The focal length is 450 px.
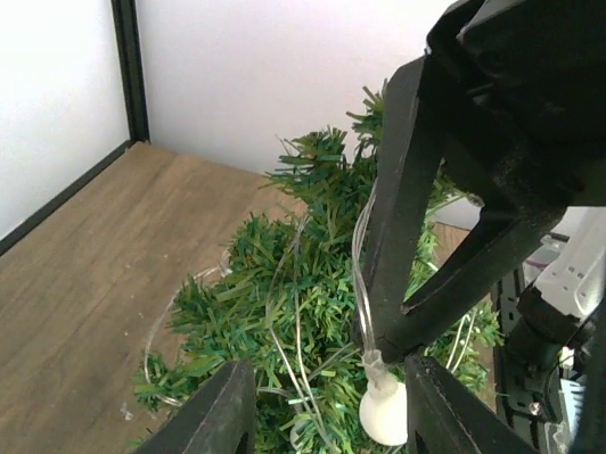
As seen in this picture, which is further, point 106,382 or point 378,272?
point 106,382

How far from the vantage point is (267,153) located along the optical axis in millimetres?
917

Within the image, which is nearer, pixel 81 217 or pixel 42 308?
pixel 42 308

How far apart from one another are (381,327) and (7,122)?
72.1 centimetres

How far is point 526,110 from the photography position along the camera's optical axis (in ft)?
0.386

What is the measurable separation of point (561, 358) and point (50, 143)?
2.797ft

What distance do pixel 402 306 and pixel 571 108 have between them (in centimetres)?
6.5

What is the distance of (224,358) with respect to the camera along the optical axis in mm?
217

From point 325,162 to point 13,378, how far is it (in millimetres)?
520

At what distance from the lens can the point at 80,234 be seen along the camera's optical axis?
701 millimetres

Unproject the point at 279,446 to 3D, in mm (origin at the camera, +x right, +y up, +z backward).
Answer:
(-12, -110, -224)

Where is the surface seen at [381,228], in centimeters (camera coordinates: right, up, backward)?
(1.9, 0.0, -10.9)

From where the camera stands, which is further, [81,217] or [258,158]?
[258,158]

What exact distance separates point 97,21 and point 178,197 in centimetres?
32.5

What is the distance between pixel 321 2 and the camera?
71.4 centimetres

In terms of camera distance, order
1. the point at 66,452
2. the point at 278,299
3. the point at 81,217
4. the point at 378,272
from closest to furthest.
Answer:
the point at 378,272, the point at 278,299, the point at 66,452, the point at 81,217

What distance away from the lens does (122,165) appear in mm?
844

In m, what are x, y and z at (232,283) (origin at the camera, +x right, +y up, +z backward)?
(-0.034, -0.028, -0.224)

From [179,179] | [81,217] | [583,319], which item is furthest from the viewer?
[179,179]

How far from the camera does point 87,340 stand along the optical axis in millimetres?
566

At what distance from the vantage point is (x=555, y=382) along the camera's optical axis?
0.581 m

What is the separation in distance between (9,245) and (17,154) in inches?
5.43

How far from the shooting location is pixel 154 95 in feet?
2.990
